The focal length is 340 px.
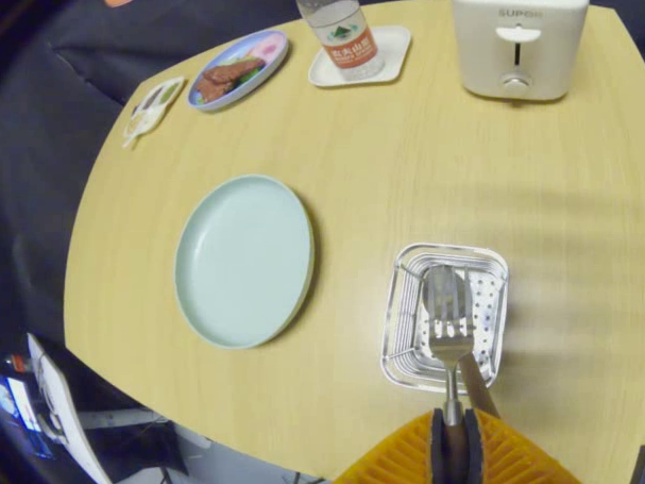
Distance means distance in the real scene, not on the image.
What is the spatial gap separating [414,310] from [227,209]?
10.71 inches

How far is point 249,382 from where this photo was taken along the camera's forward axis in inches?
14.33

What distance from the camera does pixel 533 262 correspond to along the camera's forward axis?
26.5cm

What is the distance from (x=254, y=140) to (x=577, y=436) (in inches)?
21.87

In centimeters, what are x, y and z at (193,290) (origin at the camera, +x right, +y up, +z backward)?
(-17.3, -6.4, -41.7)

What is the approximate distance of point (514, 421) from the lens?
9.14 inches

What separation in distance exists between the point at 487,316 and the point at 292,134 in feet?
1.13

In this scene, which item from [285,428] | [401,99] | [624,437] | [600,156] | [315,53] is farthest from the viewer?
[315,53]

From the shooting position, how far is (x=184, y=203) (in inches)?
19.39

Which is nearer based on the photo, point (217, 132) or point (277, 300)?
point (277, 300)

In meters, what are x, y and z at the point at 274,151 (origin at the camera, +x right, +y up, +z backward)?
(-0.071, 0.133, -0.437)

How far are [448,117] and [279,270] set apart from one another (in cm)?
26.7

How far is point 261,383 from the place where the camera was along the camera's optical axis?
0.36 m

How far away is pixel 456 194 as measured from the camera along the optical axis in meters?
0.32

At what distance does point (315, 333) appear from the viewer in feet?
1.12

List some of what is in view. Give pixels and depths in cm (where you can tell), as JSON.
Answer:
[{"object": "white toaster", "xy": [520, 24], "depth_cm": 19.6}, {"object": "spoon", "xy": [444, 286]}, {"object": "wooden table", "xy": [430, 151], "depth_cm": 34.2}, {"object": "metal fork", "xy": [450, 340]}, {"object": "water bottle", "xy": [339, 24]}, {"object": "pale green plate", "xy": [244, 260], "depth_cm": 40.0}]

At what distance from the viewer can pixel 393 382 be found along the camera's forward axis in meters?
0.29

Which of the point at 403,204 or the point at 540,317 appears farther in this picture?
the point at 403,204
